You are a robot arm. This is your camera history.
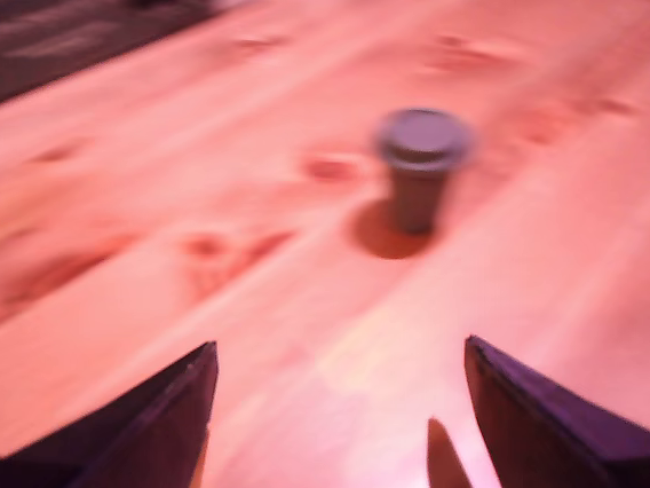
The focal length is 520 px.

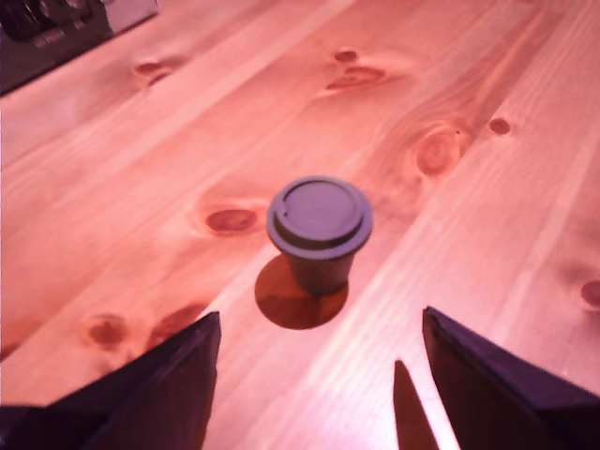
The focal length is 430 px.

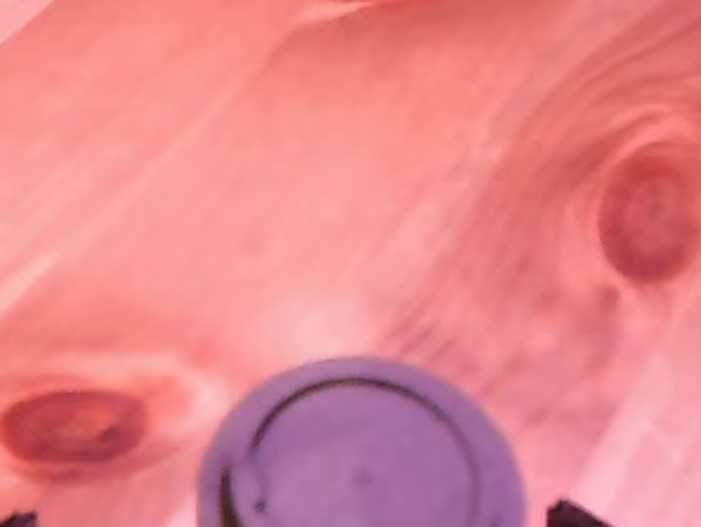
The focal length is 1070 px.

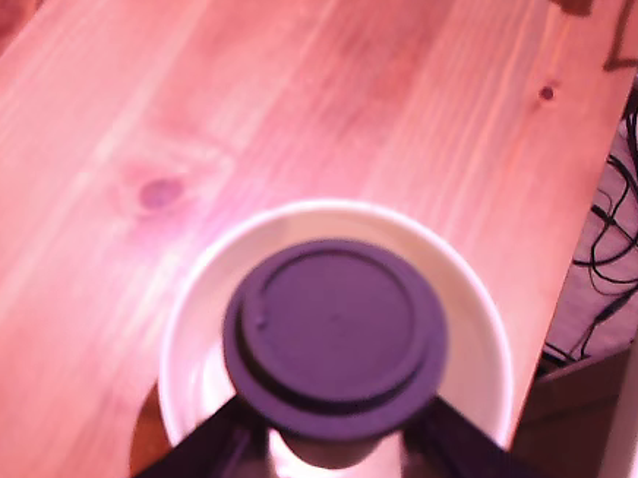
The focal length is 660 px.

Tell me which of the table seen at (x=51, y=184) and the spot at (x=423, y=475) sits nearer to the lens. spot at (x=423, y=475)
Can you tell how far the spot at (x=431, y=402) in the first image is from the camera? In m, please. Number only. 0.155
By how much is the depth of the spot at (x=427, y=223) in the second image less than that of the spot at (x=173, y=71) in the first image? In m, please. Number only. 0.126
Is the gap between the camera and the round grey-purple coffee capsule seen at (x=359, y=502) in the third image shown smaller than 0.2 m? Yep
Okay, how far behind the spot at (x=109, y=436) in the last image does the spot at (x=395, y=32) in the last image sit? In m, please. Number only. 0.068
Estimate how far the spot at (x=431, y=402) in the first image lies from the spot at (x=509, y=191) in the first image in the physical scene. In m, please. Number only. 0.105
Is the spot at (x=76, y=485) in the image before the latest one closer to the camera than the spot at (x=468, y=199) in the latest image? Yep
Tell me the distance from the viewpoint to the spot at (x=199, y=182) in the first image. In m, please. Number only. 0.235
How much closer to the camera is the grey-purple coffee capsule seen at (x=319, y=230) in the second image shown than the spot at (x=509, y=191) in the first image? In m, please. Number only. 0.085
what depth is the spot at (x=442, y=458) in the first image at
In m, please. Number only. 0.143
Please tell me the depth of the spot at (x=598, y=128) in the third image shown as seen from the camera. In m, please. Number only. 0.208
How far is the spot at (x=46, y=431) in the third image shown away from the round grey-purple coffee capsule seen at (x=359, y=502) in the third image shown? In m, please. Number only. 0.068
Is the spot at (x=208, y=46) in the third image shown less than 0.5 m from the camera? Yep
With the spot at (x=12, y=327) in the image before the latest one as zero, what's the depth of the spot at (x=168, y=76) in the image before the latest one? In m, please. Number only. 0.038
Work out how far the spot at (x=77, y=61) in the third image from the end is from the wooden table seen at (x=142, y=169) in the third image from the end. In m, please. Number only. 0.127
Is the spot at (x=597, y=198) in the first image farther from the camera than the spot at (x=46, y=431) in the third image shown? Yep
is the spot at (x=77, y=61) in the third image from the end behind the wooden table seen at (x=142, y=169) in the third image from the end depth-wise Yep
